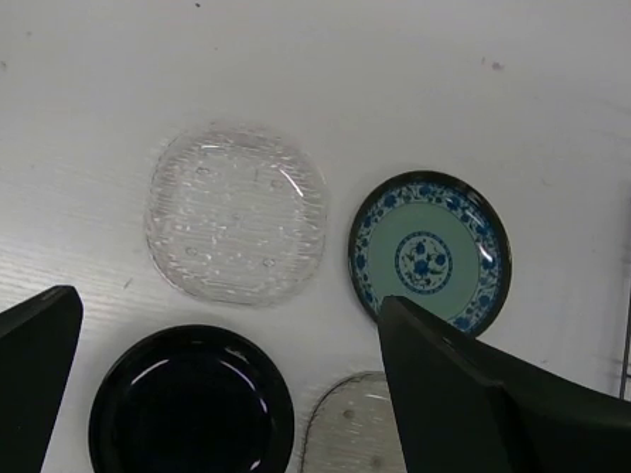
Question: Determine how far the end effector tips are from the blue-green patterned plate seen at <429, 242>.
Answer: 365 millimeters

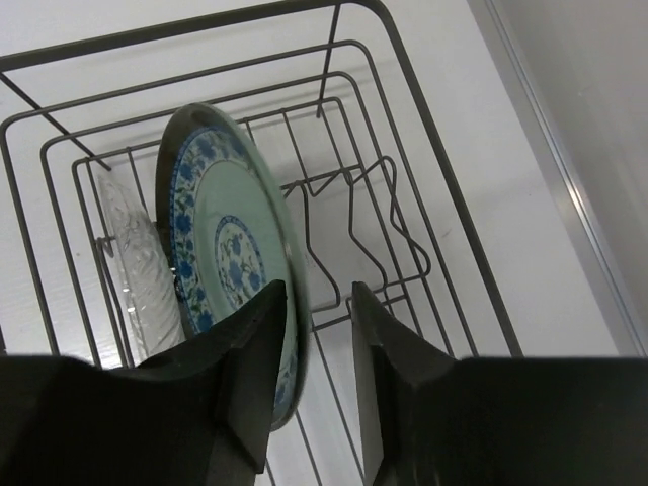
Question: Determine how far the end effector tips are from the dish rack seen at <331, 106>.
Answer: 236 millimeters

